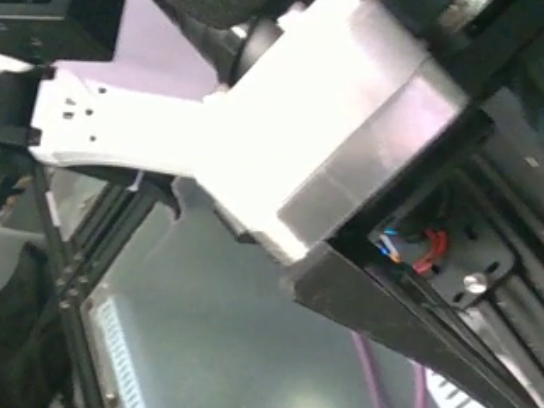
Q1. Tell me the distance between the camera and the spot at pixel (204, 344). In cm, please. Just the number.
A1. 74.0

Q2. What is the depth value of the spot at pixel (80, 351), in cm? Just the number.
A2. 92.0

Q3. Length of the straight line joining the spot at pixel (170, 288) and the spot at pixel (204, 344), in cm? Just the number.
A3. 10.3

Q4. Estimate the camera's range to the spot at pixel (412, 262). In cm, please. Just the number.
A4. 55.7

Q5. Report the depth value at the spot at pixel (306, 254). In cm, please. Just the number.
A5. 17.2

